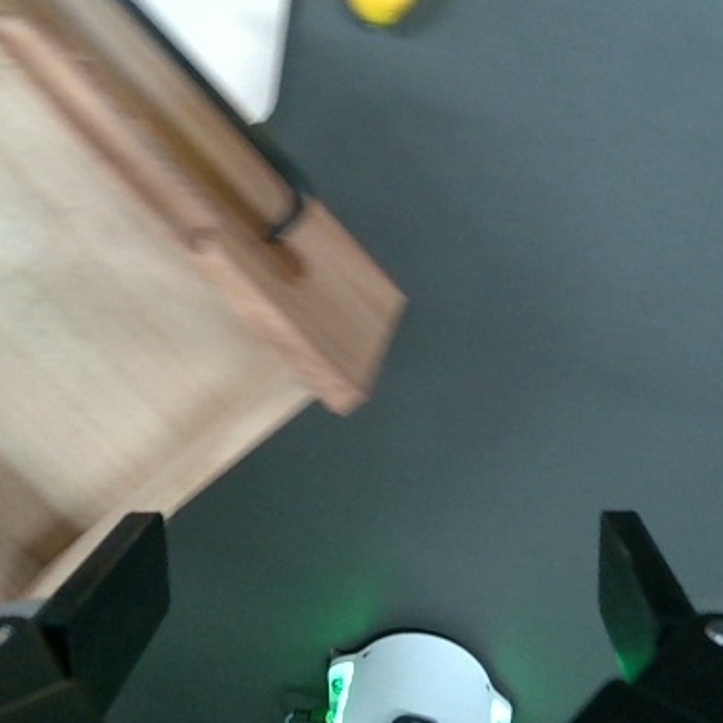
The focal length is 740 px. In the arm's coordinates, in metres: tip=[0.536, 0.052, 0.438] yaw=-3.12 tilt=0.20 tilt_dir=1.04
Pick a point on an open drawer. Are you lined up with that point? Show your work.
Open drawer: at (33, 293)
Where the gripper would land: (471, 170)
Gap right in the picture ≈ -0.226 m
Gap up in the picture ≈ -0.026 m
Picture right, in the arm's axes = (cos(yaw), sin(yaw)) = (cos(-3.12), sin(-3.12)) = (-1.000, -0.022)
Picture up, in the arm's axes = (-sin(yaw), cos(yaw)) = (0.022, -1.000)
Move = gap right × picture right + gap up × picture up = -0.226 × (-1.000, -0.022) + (-0.026) × (0.022, -1.000) = (0.225, 0.031) m
Goal = tip + move = (0.536, 0.052) + (0.225, 0.031) = (0.761, 0.083) m
Length of the move = √(0.225² + 0.031²) = 0.227 m
Lined up (within 0.02 m)? 0.227 ≥ 0.02, so no
